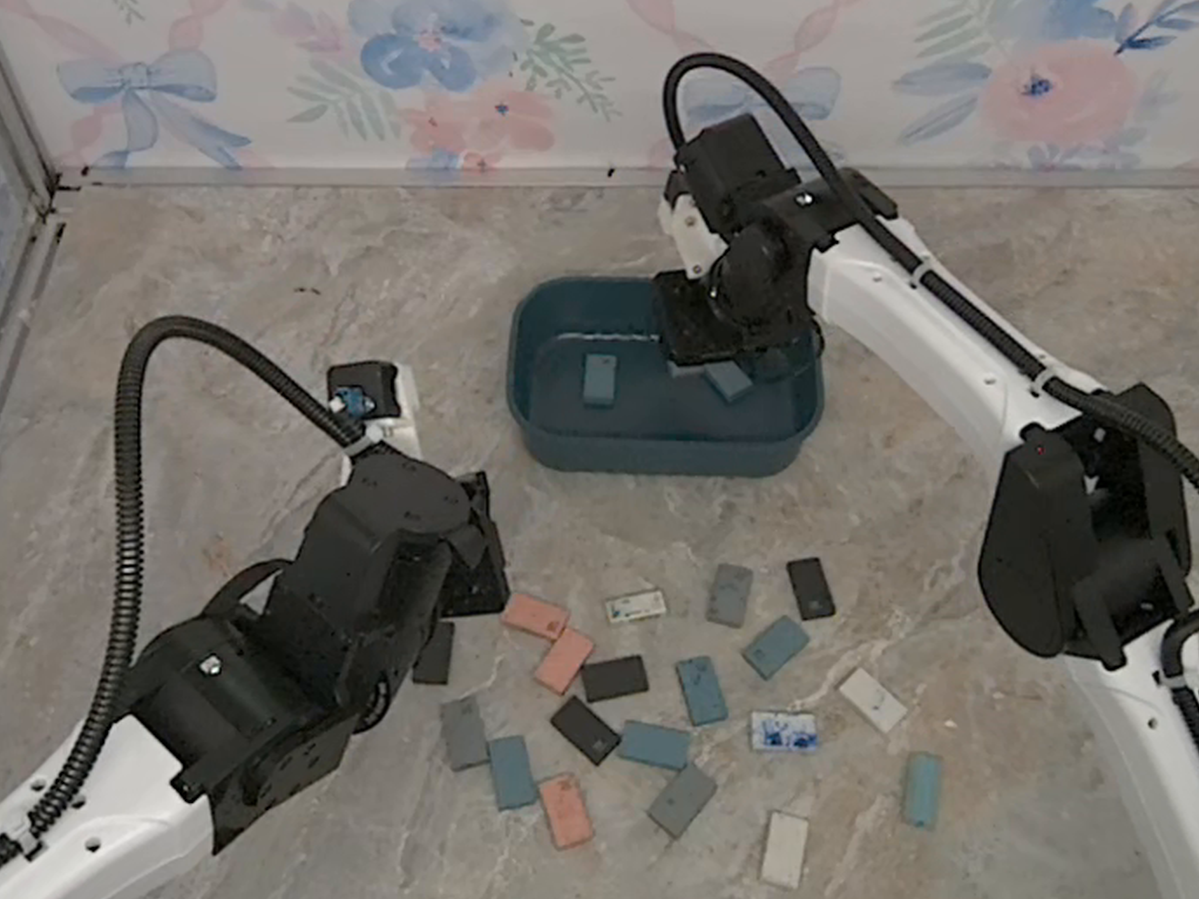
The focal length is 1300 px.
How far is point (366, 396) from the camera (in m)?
0.665
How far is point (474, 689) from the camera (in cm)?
91.7
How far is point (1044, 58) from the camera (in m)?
1.169
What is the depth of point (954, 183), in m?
1.234
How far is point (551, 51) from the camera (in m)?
1.162
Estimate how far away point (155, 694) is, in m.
0.535
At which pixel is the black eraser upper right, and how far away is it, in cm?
(807, 581), 96.5 cm
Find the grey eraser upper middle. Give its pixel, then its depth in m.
(729, 605), 0.950 m
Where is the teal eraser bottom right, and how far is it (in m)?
(922, 772), 0.872 m
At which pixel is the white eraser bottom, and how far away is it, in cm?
(785, 852), 84.4 cm
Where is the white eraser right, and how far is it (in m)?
(882, 708), 0.900 m
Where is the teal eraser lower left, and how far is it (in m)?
(513, 760), 0.885 m
